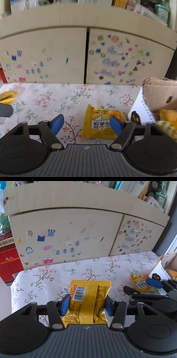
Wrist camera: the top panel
Estimate how far the snack box at 169,98 lies from the held packet at 4,98 in the physical scene.
1: 0.05 m
2: 0.16 m
3: 0.09 m
4: 0.29 m

4

Looking at this photo, is pixel 151,45 or the snack box at 169,98 farther from where the picture was taken?
1: pixel 151,45
2: the snack box at 169,98

1

whats closer to the camera the held packet at 4,98 or pixel 151,43
1: pixel 151,43
2: the held packet at 4,98

2

Pixel 55,30 and pixel 159,81: which is further from the camera?
1: pixel 159,81
2: pixel 55,30

2

